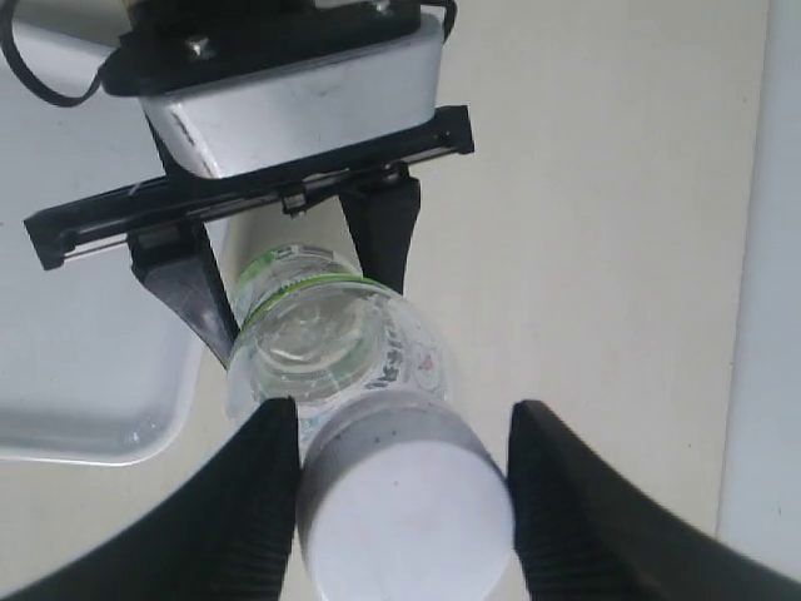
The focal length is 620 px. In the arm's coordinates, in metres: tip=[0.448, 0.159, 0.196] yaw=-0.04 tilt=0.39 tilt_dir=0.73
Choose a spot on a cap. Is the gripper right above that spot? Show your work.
Cap: pixel (407, 508)
Spot straight below the gripper: (276, 300)
Offset right in the picture: about -0.007 m (measured in the arm's xy plane; from this camera angle, the point appears right of the landing spot)
Offset up in the picture: about -0.001 m
Picture right, in the arm's axes = (cos(yaw), sin(yaw)) = (cos(-0.04), sin(-0.04)) = (0.999, -0.040)
Picture up, in the arm's axes = (-sin(yaw), cos(yaw)) = (0.040, 0.999)
Move = offset right * picture right + offset up * picture up = -0.007 * (0.999, -0.040) + (-0.001) * (0.040, 0.999) = (-0.007, -0.001) m
New position = tip + move = (0.448, 0.159) + (-0.007, -0.001) = (0.441, 0.158) m
Distance to move = sqrt((-0.007)^2 + (-0.001)^2) = 0.007 m
Lined up (within 0.02 m)? 0.007 < 0.02, so yes
